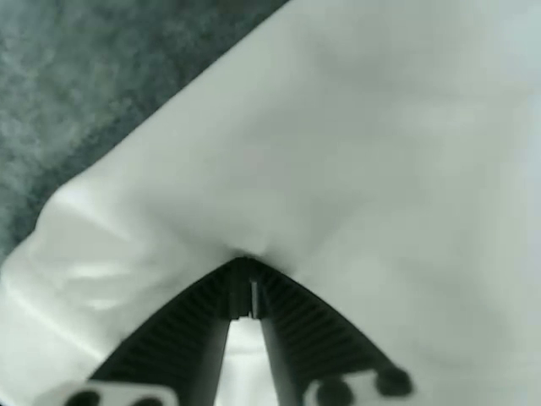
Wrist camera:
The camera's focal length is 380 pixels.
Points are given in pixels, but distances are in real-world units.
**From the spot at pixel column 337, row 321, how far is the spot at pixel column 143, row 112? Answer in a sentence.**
The 3D distance between the spot at pixel column 337, row 321 and the spot at pixel column 143, row 112 comes to 8.4 centimetres.

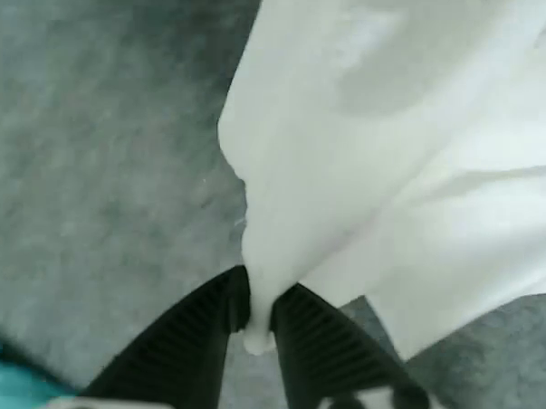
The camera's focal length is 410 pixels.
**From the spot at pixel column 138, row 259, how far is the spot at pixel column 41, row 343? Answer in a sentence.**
The 3D distance between the spot at pixel column 138, row 259 and the spot at pixel column 41, row 343 comes to 8.5 centimetres.

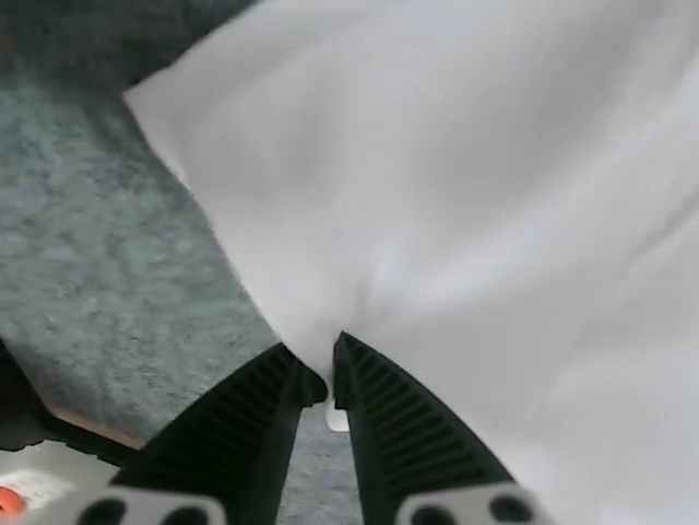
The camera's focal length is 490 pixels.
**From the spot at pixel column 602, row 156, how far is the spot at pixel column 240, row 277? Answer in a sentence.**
The 3D distance between the spot at pixel column 602, row 156 and the spot at pixel column 240, row 277 comes to 10.0 centimetres.

